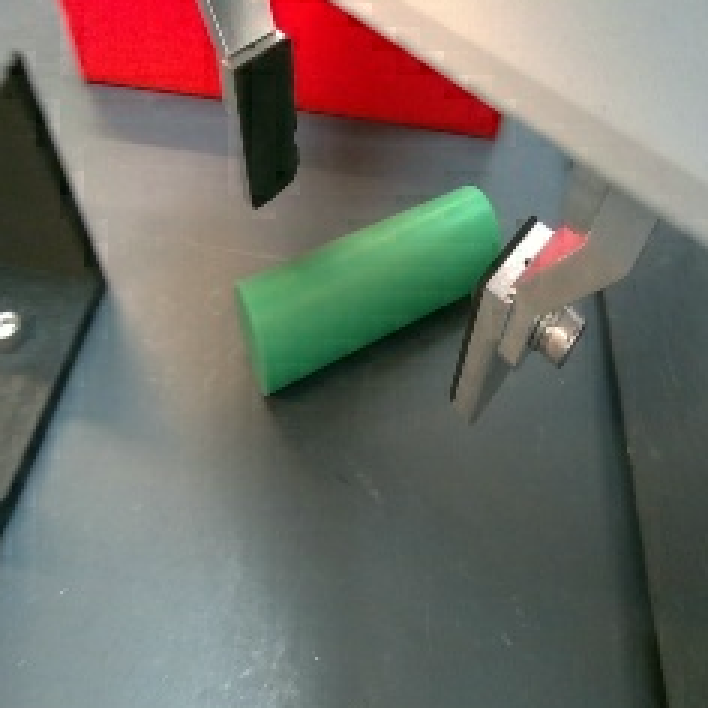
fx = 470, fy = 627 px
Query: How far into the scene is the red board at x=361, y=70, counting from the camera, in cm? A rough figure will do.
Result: 24
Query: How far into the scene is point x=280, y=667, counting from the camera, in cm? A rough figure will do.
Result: 14
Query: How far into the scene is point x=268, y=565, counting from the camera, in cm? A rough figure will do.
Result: 15
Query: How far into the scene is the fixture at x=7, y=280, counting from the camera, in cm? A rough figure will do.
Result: 18
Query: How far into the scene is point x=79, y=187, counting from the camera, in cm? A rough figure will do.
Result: 22
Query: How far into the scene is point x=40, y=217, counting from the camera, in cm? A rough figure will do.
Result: 16
